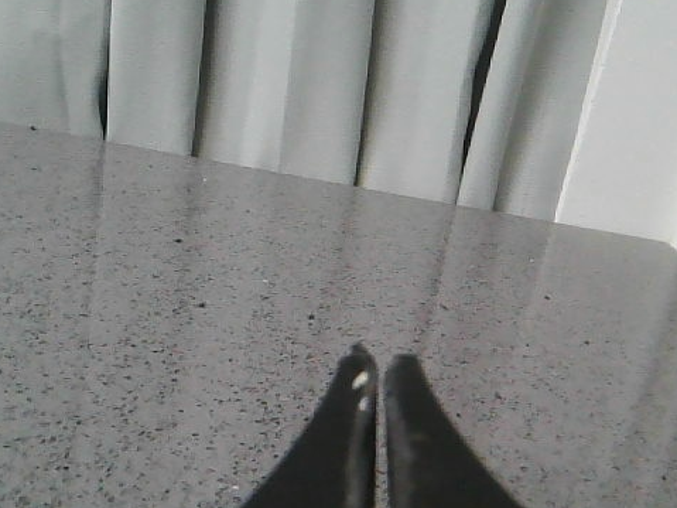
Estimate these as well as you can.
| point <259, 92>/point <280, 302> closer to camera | point <280, 302> |
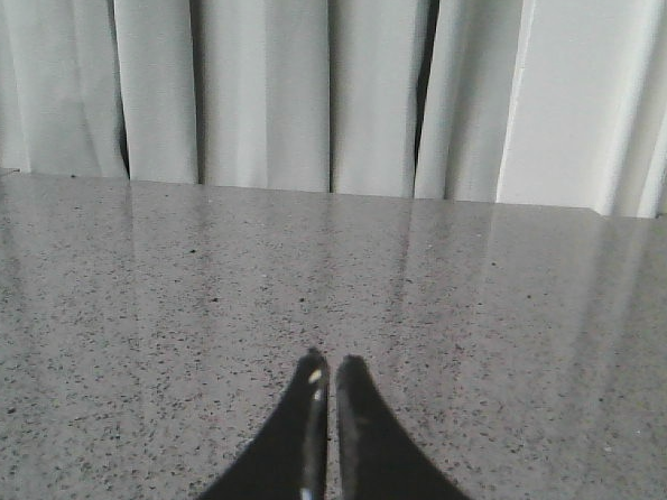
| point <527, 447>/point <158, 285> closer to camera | point <527, 447> |
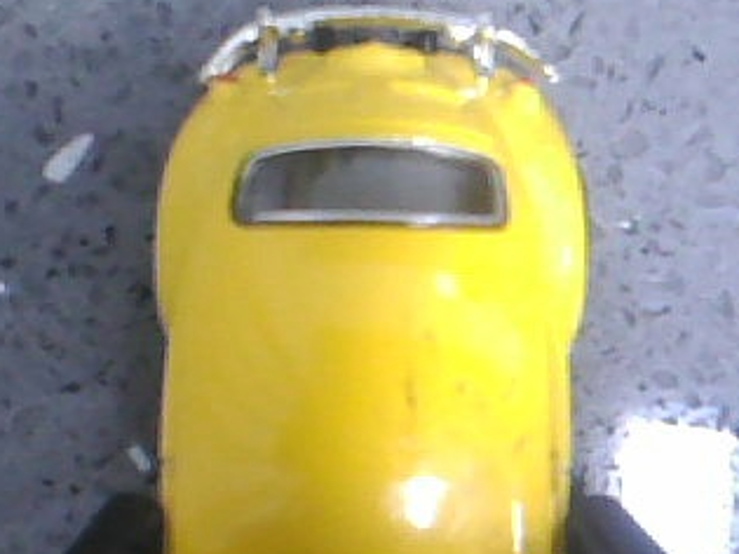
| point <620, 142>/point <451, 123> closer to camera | point <451, 123> |
